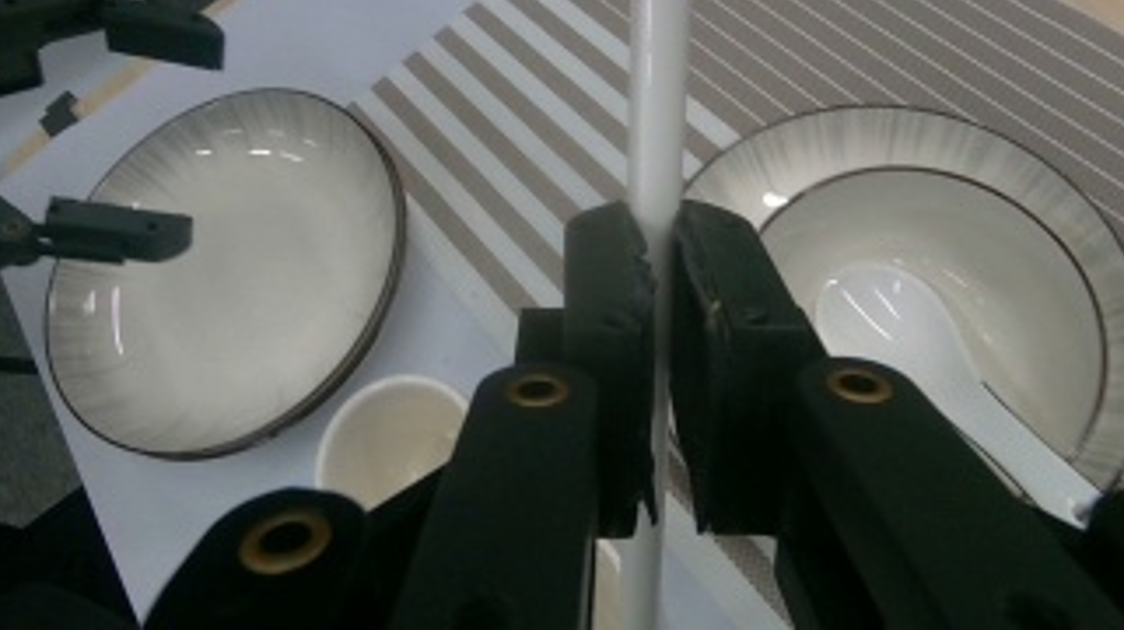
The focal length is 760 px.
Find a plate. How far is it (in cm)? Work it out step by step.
Position in the image: (208, 341)
Opposite edges: (80, 420), (365, 135)
Apparent span = sqrt((365 - 80)**2 + (420 - 135)**2) = 403 px
Actual span ~ 17.8 cm
Distance = focal length * actual span / apparent span = 760 * 17.8 / 403 = 33.6 cm
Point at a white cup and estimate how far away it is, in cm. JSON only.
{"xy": [393, 428], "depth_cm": 28.9}
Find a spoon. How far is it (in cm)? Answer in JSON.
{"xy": [884, 313], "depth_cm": 28.1}
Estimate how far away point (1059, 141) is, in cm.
33.0
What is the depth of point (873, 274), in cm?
28.9
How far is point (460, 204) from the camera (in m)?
0.38
